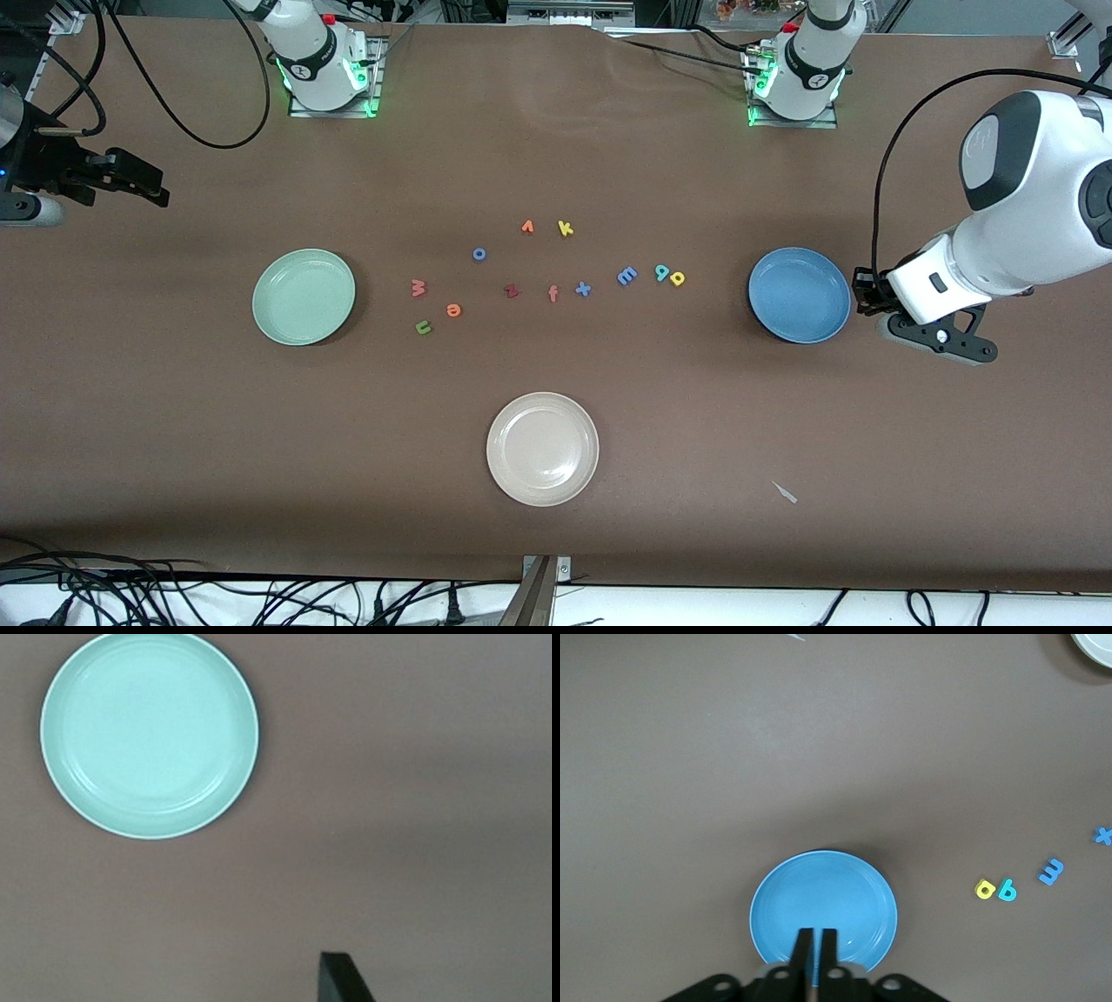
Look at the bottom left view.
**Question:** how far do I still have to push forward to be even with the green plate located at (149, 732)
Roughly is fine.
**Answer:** About 41 centimeters.

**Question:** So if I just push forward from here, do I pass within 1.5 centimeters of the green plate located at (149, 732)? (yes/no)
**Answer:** No

